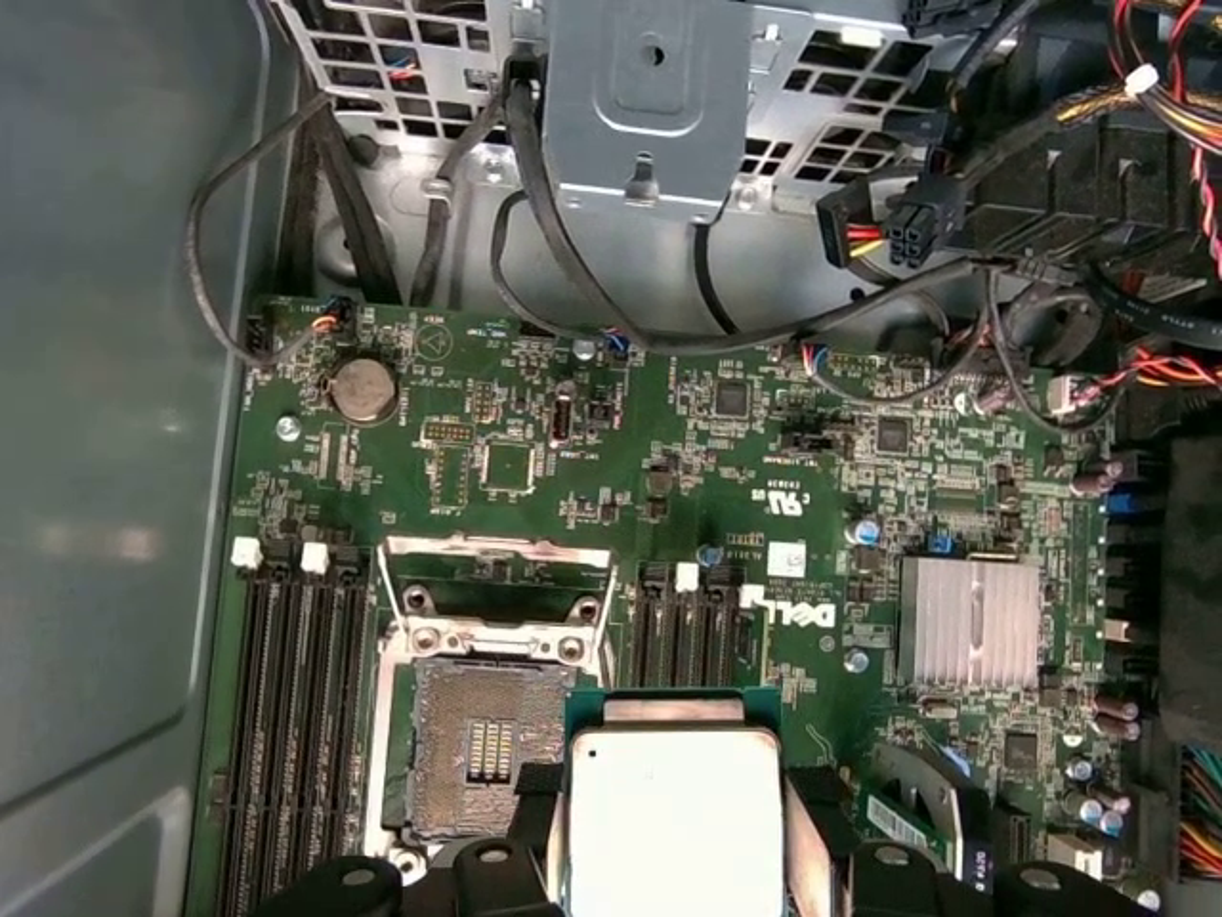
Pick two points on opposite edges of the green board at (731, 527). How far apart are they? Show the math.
Real span ≈ 30.5 cm
Endpoints: (244, 395), (1099, 628)
Apparent span = sqrt((1099 - 244)^2 + (628 - 395)^2) = 886 px
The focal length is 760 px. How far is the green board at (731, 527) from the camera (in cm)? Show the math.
Distance = focal length * real span / apparent span = 760 * 30.5 / 886 = 26.2 cm
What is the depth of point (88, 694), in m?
0.179
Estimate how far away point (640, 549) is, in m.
0.254
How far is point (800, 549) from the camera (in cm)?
25.8
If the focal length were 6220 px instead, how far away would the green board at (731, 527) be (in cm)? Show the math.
Distance = focal length * real span / apparent span = 6220 * 30.5 / 886 = 214.1 cm
